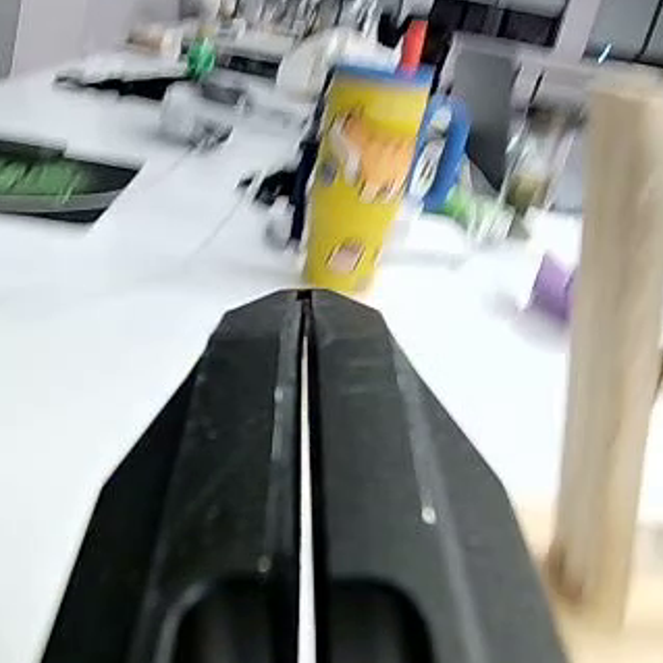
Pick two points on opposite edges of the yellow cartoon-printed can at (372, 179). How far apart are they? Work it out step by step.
Physical span ≈ 7.7 cm
Endpoints: (317, 168), (406, 186)
Span in the image = √((406 - 317)² + (186 - 168)²) = 91 px
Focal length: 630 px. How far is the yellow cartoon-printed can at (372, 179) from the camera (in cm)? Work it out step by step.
Depth = focal length × physical span / span in the image = 630 × 7.7 / 91 = 53.3 cm
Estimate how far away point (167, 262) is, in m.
0.56
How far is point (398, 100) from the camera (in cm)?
49.3
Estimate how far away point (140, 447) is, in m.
0.07
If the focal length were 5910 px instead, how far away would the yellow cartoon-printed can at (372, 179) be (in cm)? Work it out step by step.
Depth = focal length × physical span / span in the image = 5910 × 7.7 / 91 = 500.1 cm
